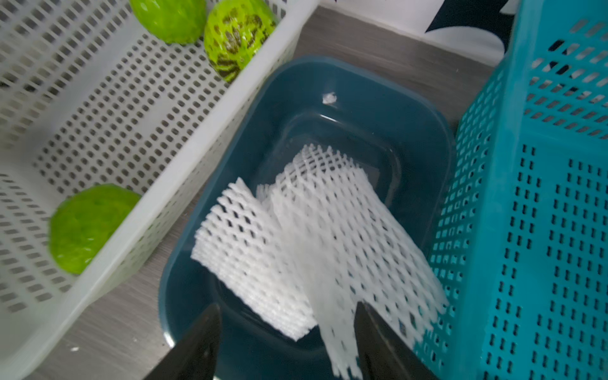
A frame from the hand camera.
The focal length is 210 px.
Query: how far is the teal basket at (542, 197) off the gripper centerline, left or right in cm? Leave out the unit. Use signs: + is right.
Result: 24.2
Query: Describe the move, relative to the hand, that would put the fingertips at the dark blue tub at (328, 82). Give it in cm. Leave out the unit. Use signs: + is right and down and forward.
Result: [3.0, -8.5, 15.0]
Query: How far must I push the gripper forward so the fingertips line up with the teal basket at (542, 197) in cm? Leave out the unit.
Result: 12.2
